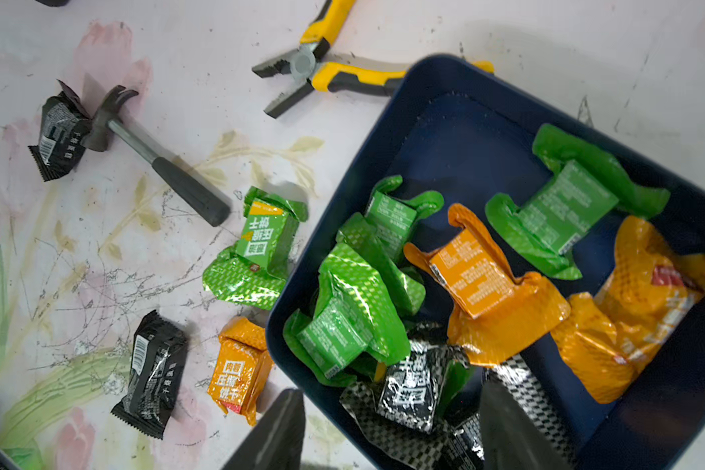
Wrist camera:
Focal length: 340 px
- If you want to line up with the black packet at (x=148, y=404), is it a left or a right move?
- Confirmed: left.
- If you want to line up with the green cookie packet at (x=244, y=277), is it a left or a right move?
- Confirmed: left.
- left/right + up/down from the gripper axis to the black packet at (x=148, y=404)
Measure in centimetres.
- To center the black packet at (x=148, y=404) on the tool axis, the gripper moves 19.3 cm left and 15.9 cm down.
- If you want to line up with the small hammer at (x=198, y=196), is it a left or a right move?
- Confirmed: left.
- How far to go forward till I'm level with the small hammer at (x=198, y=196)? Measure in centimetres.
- 18.5 cm.
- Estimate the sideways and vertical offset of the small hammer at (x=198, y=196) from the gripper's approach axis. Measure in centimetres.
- To center the small hammer at (x=198, y=196) on the tool axis, the gripper moves 15.5 cm left and 2.0 cm down.
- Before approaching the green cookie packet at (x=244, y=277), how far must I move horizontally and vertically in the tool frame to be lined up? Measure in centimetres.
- The gripper should go 10.5 cm left and 5.8 cm down.
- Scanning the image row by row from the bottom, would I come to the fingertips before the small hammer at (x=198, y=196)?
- Yes.
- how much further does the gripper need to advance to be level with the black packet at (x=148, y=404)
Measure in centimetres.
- 11.4 cm forward.
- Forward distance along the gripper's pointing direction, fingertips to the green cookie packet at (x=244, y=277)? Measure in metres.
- It's 0.135 m.
